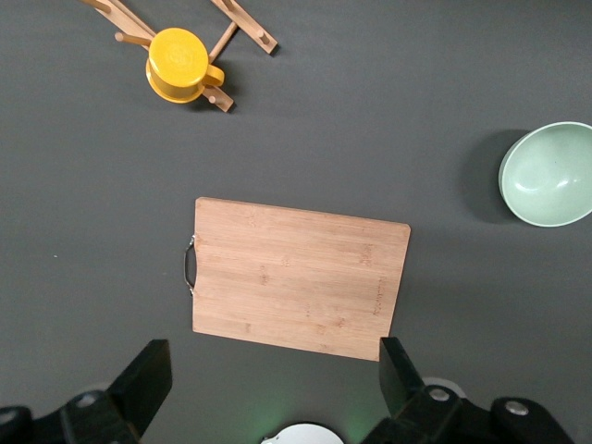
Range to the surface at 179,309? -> 0.622 m
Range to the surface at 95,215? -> 0.591 m
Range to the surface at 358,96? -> 0.502 m
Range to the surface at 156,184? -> 0.566 m
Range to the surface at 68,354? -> 0.673 m
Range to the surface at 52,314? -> 0.653 m
